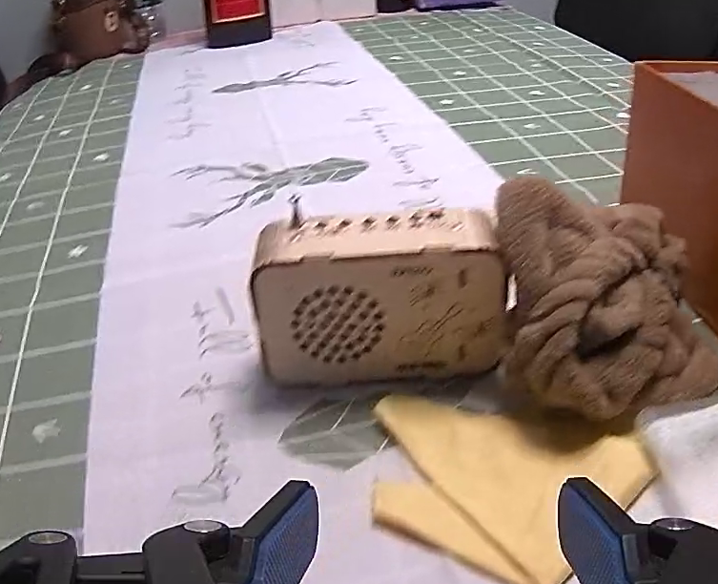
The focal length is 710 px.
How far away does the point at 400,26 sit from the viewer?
1.025 m

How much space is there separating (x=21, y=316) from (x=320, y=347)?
0.720 ft

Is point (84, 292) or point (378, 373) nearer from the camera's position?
point (378, 373)

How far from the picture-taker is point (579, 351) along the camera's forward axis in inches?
11.73

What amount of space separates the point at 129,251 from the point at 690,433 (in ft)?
1.230

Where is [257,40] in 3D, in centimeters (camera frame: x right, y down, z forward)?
(-15.2, -36.4, 98.6)

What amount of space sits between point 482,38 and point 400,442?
0.756m

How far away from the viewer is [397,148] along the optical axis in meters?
0.595

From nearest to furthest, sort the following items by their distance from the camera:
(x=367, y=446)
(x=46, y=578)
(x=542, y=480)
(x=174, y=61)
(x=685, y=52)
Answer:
(x=46, y=578) < (x=542, y=480) < (x=367, y=446) < (x=685, y=52) < (x=174, y=61)

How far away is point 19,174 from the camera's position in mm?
633

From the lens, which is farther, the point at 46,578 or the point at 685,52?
the point at 685,52

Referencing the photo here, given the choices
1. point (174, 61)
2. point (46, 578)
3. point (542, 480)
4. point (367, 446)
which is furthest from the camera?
point (174, 61)

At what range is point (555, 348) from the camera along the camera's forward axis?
0.283 meters

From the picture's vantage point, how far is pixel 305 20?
1.067m

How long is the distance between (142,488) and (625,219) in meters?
0.266

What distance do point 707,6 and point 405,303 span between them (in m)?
0.680

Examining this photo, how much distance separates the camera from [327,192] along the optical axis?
536 mm

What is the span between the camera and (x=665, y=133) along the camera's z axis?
1.247ft

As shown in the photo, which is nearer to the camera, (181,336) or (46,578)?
(46,578)

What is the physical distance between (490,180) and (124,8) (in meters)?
0.771

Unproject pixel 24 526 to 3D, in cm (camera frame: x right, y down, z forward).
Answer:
(-15.1, 10.1, 28.0)

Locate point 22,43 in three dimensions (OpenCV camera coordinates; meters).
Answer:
(-0.570, -0.414, 1.045)

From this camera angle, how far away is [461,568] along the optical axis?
0.824 ft
